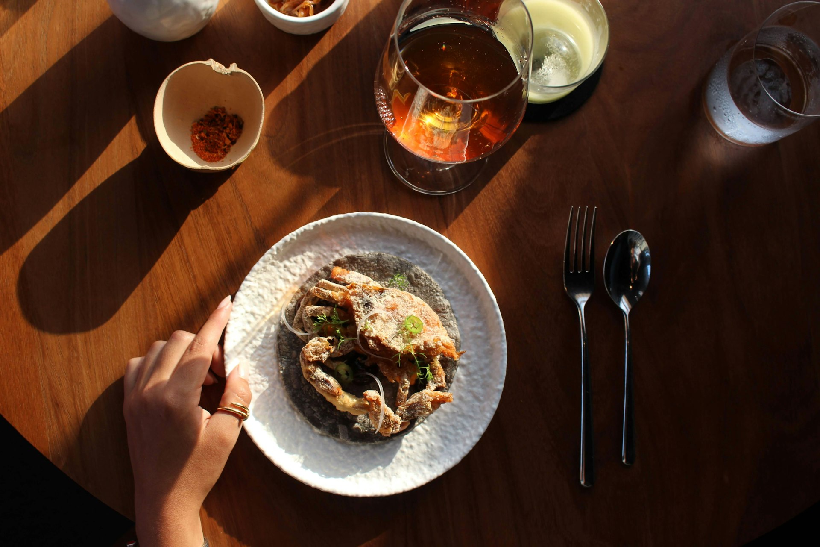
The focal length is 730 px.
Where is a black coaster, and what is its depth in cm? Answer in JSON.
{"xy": [564, 101], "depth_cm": 56.0}
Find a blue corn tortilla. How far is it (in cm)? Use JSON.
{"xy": [295, 344], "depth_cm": 52.5}
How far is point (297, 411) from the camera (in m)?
0.519
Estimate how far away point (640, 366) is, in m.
0.551
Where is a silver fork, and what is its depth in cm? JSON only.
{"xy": [581, 295], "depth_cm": 54.5}
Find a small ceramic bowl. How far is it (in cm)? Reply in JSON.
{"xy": [201, 99], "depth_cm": 54.7}
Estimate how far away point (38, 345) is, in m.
0.525
